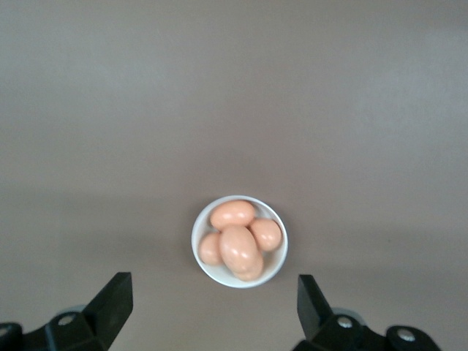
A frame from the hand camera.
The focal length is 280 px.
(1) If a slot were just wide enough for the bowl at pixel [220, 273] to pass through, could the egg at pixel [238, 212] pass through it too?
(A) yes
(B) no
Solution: (A)
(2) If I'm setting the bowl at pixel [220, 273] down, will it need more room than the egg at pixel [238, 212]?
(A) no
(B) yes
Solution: (B)
